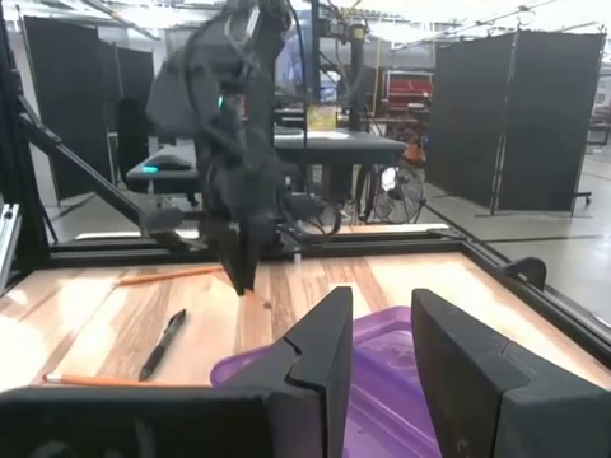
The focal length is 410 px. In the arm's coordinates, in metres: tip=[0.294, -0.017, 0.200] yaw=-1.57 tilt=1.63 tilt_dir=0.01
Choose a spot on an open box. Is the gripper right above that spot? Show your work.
Open box: at (373, 369)
Where the gripper would land: below the picture
Offset right in the picture: about 0.030 m
Offset up in the picture: about 0.241 m
Picture right, in the arm's axes = (cos(yaw), sin(yaw)) = (cos(-1.57), sin(-1.57)) = (0.001, -1.000)
Picture up, in the arm's axes = (-sin(yaw), cos(yaw)) = (1.000, 0.001)
Move = offset right * picture right + offset up * picture up = 0.030 * (0.001, -1.000) + 0.241 * (1.000, 0.001) = (0.241, -0.030) m
Goal = tip + move = (0.294, -0.017) + (0.241, -0.030) = (0.535, -0.047) m
Length of the move = sqrt(0.241^2 + (-0.030)^2) = 0.243 m
Lined up (within 0.02 m)? 0.243 >= 0.02, so no
